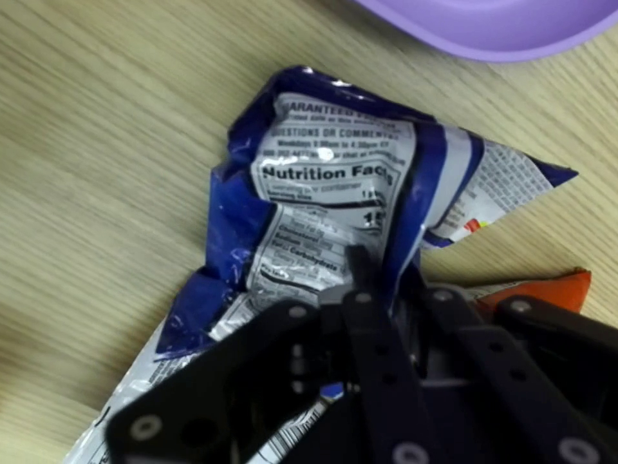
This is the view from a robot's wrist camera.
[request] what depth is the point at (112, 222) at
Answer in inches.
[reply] 8.0 inches
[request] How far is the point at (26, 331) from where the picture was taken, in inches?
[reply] 8.8 inches
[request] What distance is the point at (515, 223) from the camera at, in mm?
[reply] 228 millimetres
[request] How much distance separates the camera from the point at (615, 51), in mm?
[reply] 196 millimetres
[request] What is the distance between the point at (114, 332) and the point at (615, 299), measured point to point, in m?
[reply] 0.260 metres
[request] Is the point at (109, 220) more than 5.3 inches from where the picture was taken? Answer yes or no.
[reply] Yes
